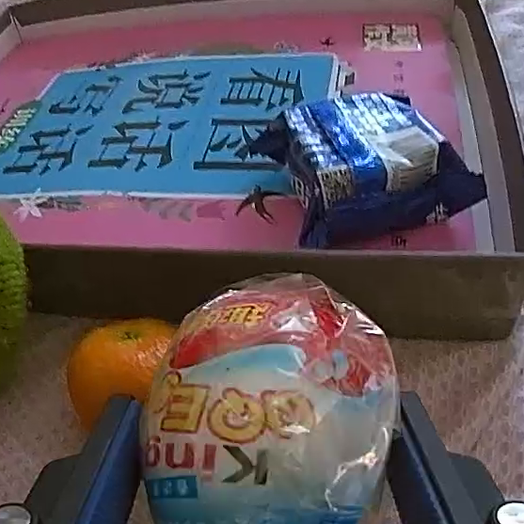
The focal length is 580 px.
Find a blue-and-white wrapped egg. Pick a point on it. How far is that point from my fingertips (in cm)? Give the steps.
Where the fingertips would meet: at (271, 418), depth ≈ 12.9 cm
Blue-and-white wrapped egg: at (273, 448), depth ≈ 9.2 cm
Forward = object depth − fingertip depth = 9.2 − 12.9 = -3.7 cm
Right of the fingertips ≈ 0.0 cm
Down from the fingertips ≈ -0.5 cm
Total distance = √(forward² + right² + down²) = √((-3.7)² + 0.0² + (-0.5)²) = 3.7 cm
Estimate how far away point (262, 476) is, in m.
0.091
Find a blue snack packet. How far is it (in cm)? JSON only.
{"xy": [367, 166], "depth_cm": 18.0}
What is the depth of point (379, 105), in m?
0.208
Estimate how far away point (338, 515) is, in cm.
9.3
